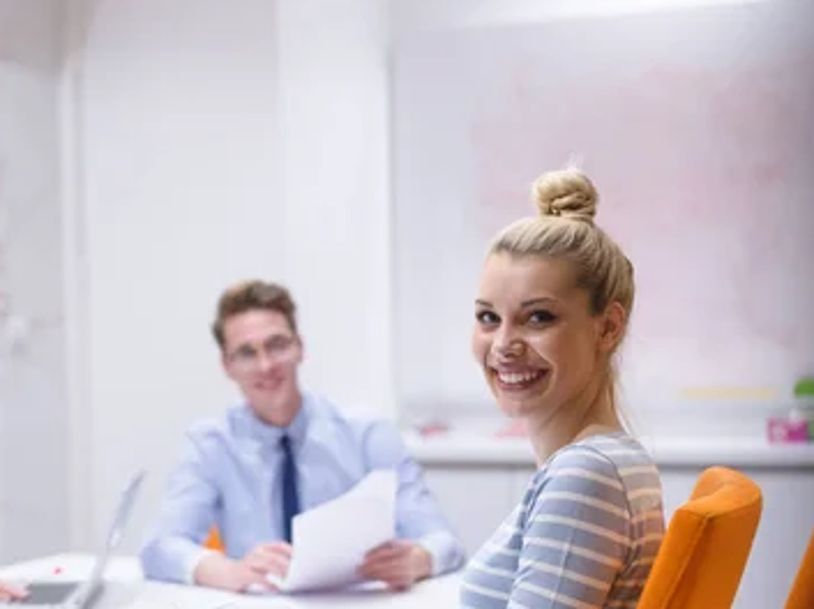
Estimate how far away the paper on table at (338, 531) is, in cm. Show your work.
Edge pixels: (393, 471), (282, 590)
Physical span ~ 29.5 cm
Span in pixels = sqrt((393 - 282)**2 + (590 - 471)**2) = 163 px
Focal length ~ 1510 px
Depth = focal length * physical span / span in pixels = 1510 * 29.5 / 163 = 273.3 cm
